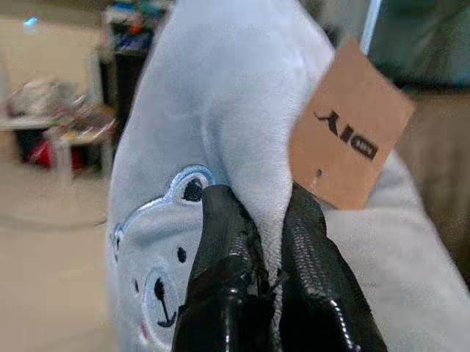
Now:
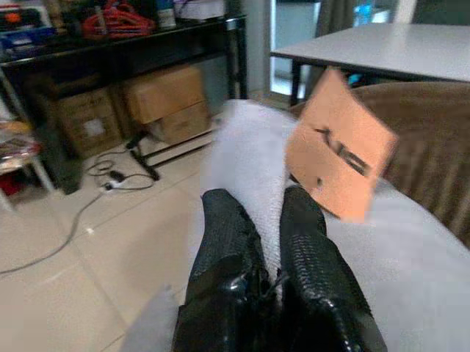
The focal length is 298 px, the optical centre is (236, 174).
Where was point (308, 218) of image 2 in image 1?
on the gripper
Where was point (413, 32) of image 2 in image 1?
out of view
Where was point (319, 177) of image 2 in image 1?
moved
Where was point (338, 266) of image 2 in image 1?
on the gripper
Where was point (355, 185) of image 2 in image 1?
moved
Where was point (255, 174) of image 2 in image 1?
moved
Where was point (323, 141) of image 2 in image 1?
moved
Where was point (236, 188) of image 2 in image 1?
moved
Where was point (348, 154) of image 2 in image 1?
moved
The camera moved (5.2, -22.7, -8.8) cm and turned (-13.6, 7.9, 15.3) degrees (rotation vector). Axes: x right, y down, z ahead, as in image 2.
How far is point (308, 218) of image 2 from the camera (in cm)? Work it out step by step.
Match in image 1: it moves with the camera, so can't triangulate
Depth ≈ 6.8 cm
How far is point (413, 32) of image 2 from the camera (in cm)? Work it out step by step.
Match in image 1: out of view, so can't triangulate
Depth ≈ 103.2 cm
